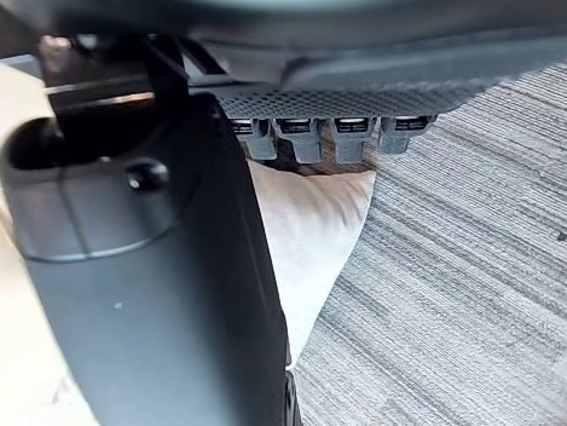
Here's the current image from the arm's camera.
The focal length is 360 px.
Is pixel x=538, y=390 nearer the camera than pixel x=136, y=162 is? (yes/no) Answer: no
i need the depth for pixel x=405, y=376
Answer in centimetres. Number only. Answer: 60.5
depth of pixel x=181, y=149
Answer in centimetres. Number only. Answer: 5.0
